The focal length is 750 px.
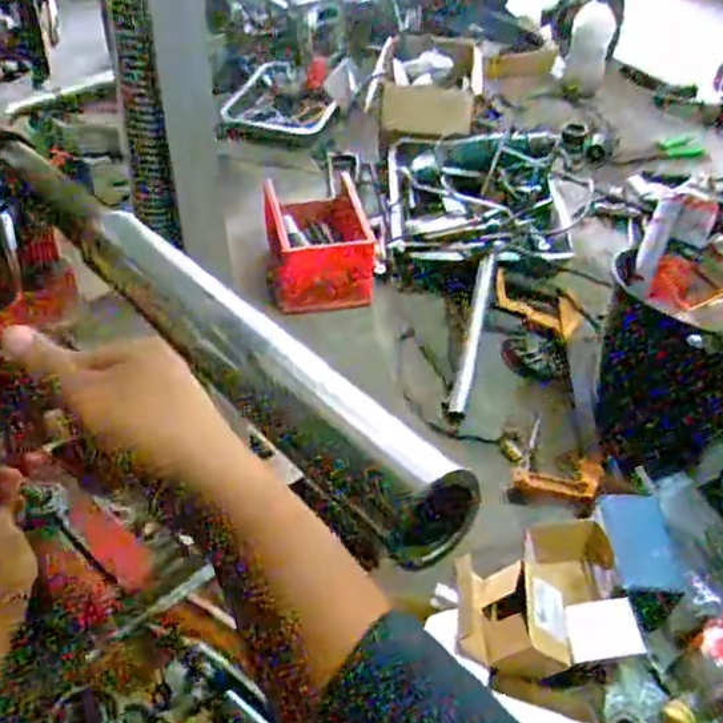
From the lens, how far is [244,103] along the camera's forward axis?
1583 mm

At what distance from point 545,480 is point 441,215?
0.51 meters

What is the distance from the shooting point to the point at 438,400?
1007mm

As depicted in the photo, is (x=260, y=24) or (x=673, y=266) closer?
(x=673, y=266)

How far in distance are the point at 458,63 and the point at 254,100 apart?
433mm

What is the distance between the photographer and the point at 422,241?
1.22 meters

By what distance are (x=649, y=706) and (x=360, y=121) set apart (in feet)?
3.95

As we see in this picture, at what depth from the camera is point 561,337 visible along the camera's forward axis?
43.56 inches

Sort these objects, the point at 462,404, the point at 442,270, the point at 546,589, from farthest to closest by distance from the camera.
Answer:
the point at 442,270 → the point at 462,404 → the point at 546,589

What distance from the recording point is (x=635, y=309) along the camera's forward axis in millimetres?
872

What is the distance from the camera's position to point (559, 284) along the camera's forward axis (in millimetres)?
1115

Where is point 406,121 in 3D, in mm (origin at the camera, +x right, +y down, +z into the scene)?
(91, -484, 1518)

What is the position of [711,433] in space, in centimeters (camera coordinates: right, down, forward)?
(37.5, 7.7, 80.4)

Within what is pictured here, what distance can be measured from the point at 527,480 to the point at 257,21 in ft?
3.82

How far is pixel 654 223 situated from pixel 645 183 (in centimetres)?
60.7

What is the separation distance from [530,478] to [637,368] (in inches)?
7.15

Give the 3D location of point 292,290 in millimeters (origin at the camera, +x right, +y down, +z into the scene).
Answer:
(-103, -105, 1114)

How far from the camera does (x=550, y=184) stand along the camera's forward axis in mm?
1358

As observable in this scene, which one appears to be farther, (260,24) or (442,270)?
(260,24)

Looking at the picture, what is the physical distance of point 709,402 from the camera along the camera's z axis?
807mm

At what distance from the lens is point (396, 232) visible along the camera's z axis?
1.25 meters

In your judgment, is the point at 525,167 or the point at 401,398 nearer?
the point at 401,398

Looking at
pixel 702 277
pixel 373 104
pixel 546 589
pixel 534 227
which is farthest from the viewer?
pixel 373 104
